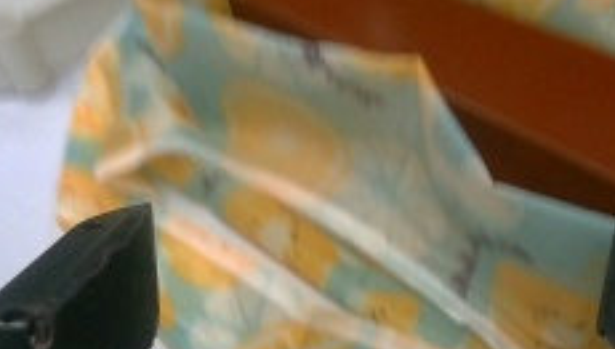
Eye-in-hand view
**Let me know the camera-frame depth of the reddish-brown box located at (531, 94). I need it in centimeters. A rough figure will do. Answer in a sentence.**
The z-distance from the camera to the reddish-brown box located at (531, 94) is 17 cm.

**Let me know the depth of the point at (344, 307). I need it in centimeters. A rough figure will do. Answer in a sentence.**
The z-distance from the camera to the point at (344, 307) is 17 cm.

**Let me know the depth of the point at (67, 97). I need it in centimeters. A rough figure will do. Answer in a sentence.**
The z-distance from the camera to the point at (67, 97) is 28 cm.

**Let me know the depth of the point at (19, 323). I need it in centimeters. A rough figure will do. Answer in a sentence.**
The z-distance from the camera to the point at (19, 323) is 6 cm.

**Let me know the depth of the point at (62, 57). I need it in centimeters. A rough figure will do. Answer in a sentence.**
The z-distance from the camera to the point at (62, 57) is 29 cm.

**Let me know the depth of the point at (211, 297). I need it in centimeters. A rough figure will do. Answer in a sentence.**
The z-distance from the camera to the point at (211, 297) is 18 cm.

